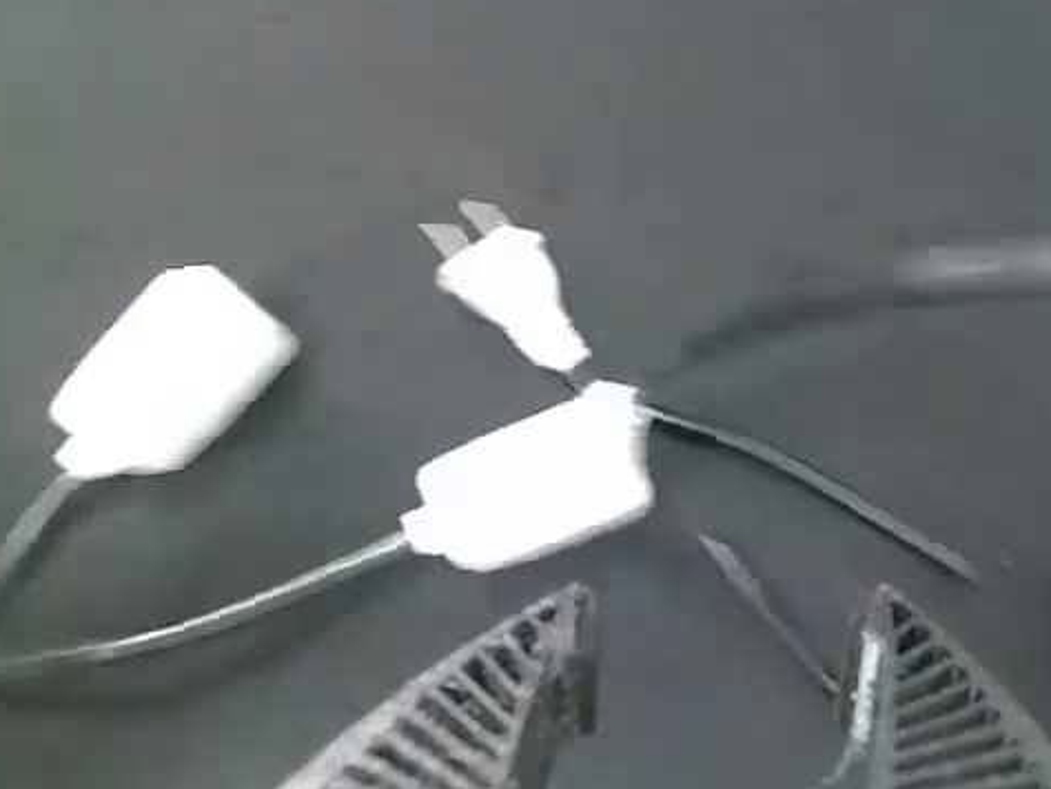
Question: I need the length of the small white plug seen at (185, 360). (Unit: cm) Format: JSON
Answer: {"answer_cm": 6.5}

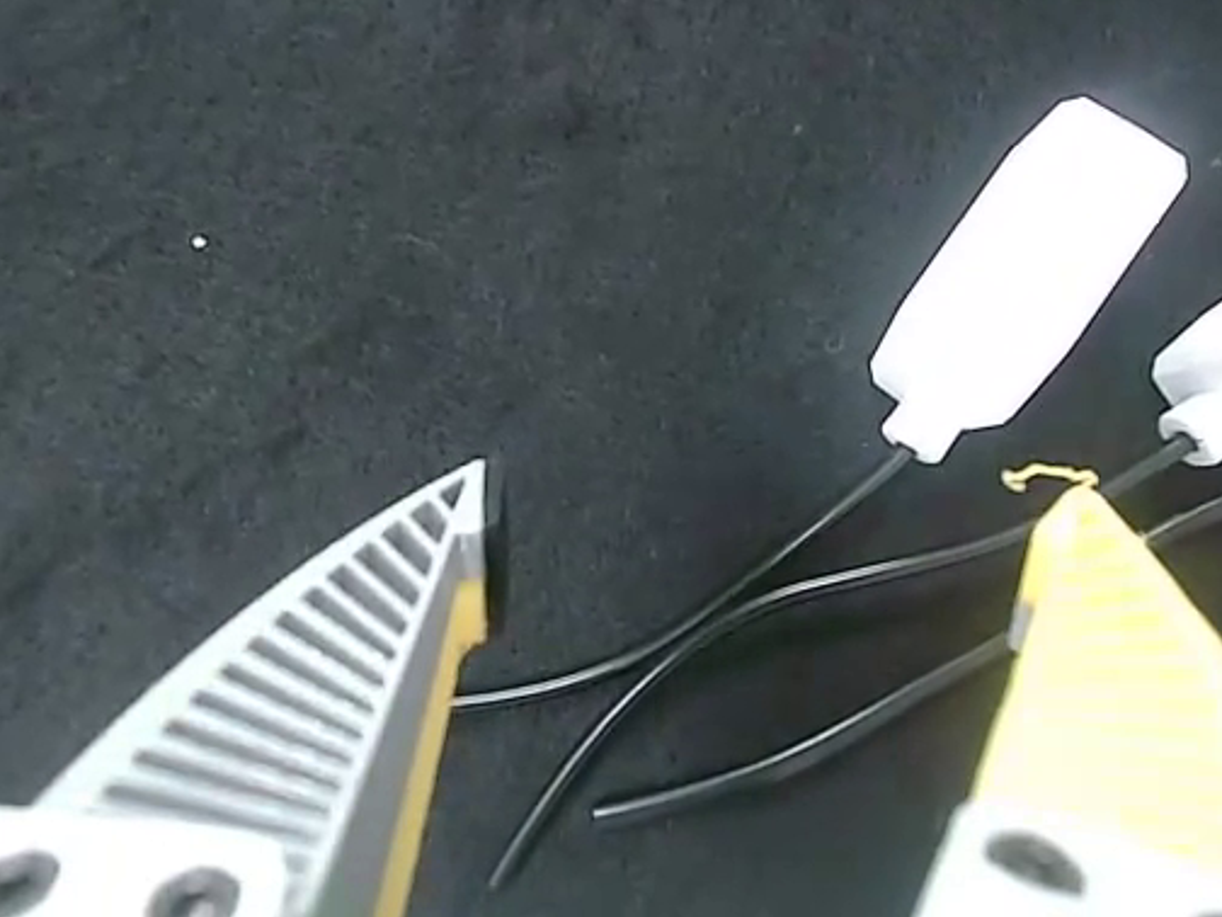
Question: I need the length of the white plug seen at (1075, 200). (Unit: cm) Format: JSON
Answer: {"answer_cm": 5.8}

